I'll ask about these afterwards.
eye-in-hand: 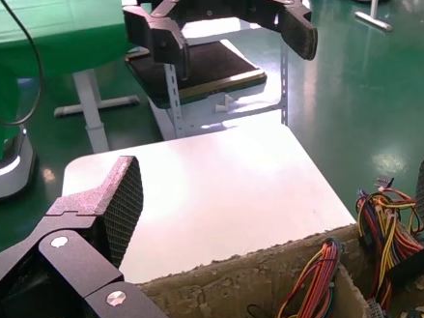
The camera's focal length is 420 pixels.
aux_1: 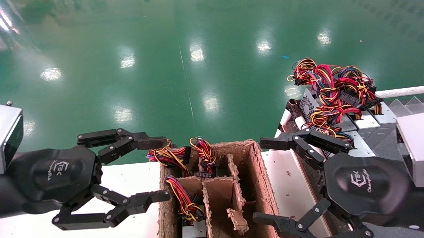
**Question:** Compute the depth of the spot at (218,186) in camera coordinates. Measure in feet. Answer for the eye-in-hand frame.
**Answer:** Depth: 3.1 ft.

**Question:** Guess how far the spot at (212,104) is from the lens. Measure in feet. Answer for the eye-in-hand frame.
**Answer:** The depth is 6.0 ft.

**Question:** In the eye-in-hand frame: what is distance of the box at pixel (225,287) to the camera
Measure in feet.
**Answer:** About 1.4 ft.

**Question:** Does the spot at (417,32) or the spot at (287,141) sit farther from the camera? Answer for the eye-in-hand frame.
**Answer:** The more distant is the spot at (417,32).

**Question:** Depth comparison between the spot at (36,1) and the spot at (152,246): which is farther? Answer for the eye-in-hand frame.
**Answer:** The spot at (36,1) is more distant.

